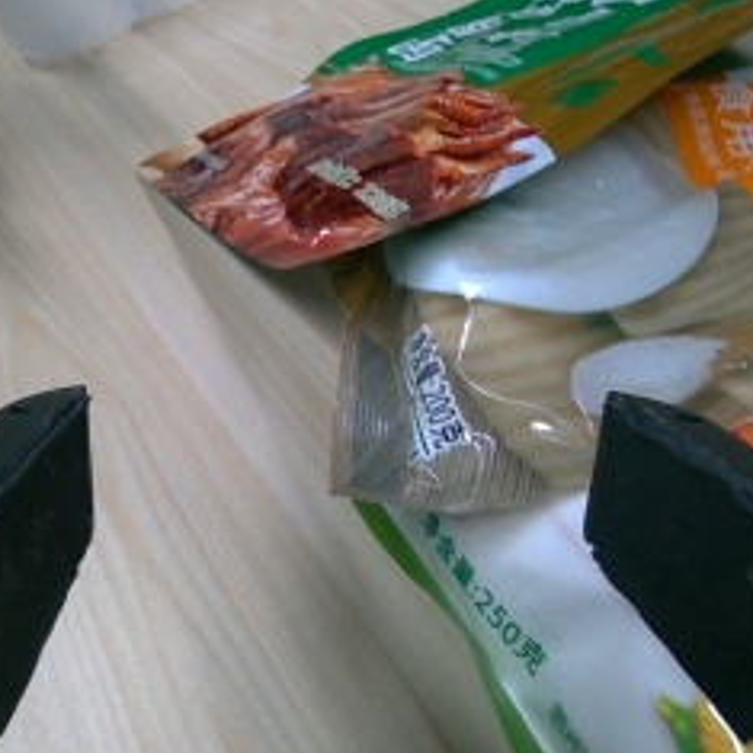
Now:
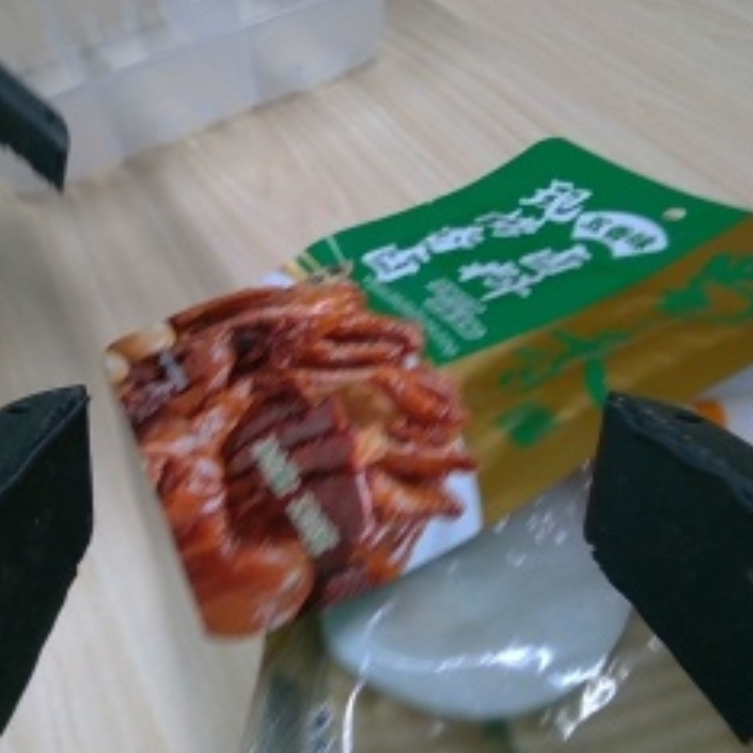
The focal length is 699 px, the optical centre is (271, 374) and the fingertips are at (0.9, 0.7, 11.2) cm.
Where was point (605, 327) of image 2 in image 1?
[647, 32]
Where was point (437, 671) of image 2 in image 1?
[534, 278]
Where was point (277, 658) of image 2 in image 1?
[360, 326]
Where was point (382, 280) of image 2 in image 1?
[410, 61]
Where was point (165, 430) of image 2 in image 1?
[211, 196]
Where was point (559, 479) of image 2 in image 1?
[624, 112]
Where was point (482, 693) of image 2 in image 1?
[579, 291]
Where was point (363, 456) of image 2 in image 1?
[422, 147]
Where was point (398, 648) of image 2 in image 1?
[490, 270]
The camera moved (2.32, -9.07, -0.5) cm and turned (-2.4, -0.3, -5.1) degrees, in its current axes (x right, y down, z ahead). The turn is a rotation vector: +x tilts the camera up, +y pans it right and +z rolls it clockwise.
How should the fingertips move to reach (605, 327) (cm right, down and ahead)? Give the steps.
Same point in image 1: (647, 32)
Lens distortion: small
Corrected for the turn = (647, 32) rotated by (2.4, 0.3, 5.1) degrees = (691, 30)
Disparity in y = 30 - 327 = -297 px
Pixels from centre = 30 - 374 = -344 px
Depth = (focal length · move down - pixels from centre · move ahead) / disparity = (699 · (-9.07) - (-344) · (-0.5)) / (-297) = (-6339.93 - 172) / (-297) = -6511.93 / (-297) = 21.9 cm
Right of the camera = (x - centre x) · depth / focal length = (605 - 271) · 21.9 / 699 = 10.5 cm
Down from the camera = (y - centre y) · depth / focal length = (327 - 374) · 21.9 / 699 = -1.5 cm
From the fingertips = (right, down, depth) - fingertips = (10.5, -1.5, 21.9) - (0.9, 0.7, 11.2) = (9.6, -2.2, 10.7) cm
Between the fingers? no
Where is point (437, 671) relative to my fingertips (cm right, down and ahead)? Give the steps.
Same point in image 1: (534, 278)
Lens distortion: small
Corrected for the turn = (534, 278) rotated by (2.4, 0.3, 5.1) degrees = (549, 272)
Disparity in y = 272 - 671 = -399 px
Pixels from centre = 272 - 374 = -102 px
Depth = (focal length · move down - pixels from centre · move ahead) / disparity = (699 · (-9.07) - (-102) · (-0.5)) / (-399) = (-6339.93 - 51) / (-399) = -6390.93 / (-399) = 16.0 cm
Right of the camera = (x - centre x) · depth / focal length = (437 - 271) · 16.0 / 699 = 3.8 cm
Down from the camera = (y - centre y) · depth / focal length = (671 - 374) · 16.0 / 699 = 6.8 cm
From the fingertips = (right, down, depth) - fingertips = (3.8, 6.8, 16.0) - (0.9, 0.7, 11.2) = (2.9, 6.1, 4.8) cm
Between the fingers? no
